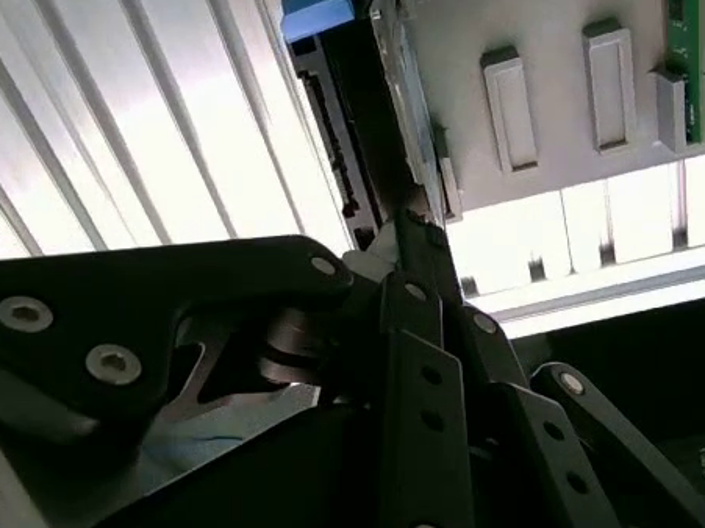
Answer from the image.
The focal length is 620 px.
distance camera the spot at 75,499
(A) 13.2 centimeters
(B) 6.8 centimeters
B

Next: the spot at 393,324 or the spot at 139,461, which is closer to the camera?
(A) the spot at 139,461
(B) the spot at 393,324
A

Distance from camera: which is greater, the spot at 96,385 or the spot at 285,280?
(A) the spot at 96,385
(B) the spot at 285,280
B

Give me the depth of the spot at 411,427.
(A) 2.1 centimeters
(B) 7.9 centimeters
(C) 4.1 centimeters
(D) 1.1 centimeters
B

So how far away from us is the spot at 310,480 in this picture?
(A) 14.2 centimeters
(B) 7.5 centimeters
B

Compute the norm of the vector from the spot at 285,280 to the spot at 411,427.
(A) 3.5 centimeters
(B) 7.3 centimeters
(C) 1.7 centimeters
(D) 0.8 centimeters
A

